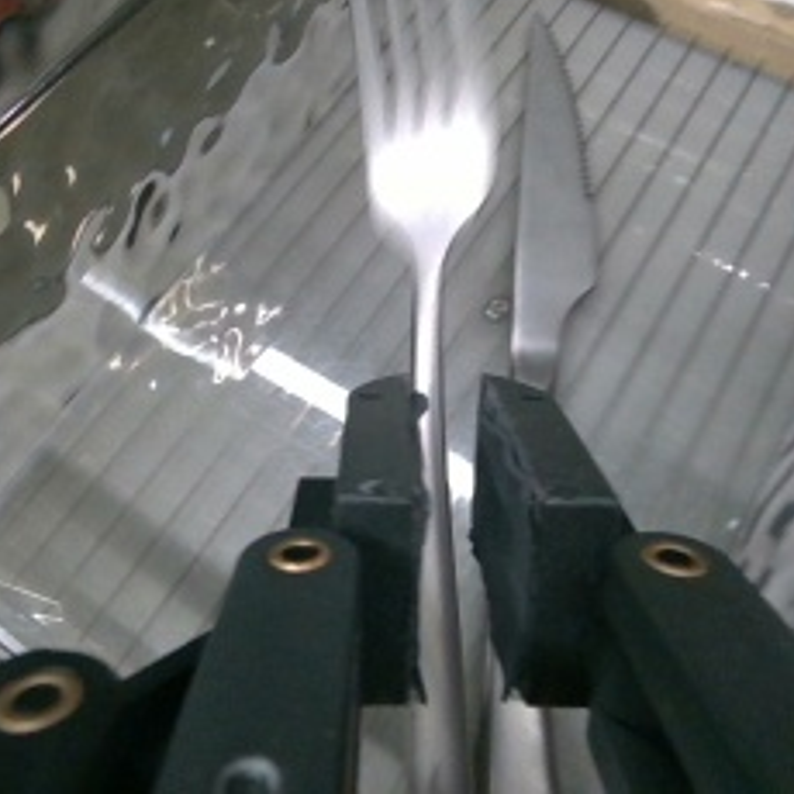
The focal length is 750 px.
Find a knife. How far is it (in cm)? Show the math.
Location: (554, 267)
Endpoints: (518, 202), (590, 206)
Size in pixels = sqrt((590 - 518)^2 + (206 - 202)^2) = 72 px
Physical size ≈ 1.9 cm
Distance from the camera = focal length * physical size / size in pixels = 750 * 1.9 / 72 = 19.8 cm
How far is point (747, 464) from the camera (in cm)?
17.4
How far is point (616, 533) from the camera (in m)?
0.072
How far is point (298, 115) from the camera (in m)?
0.209
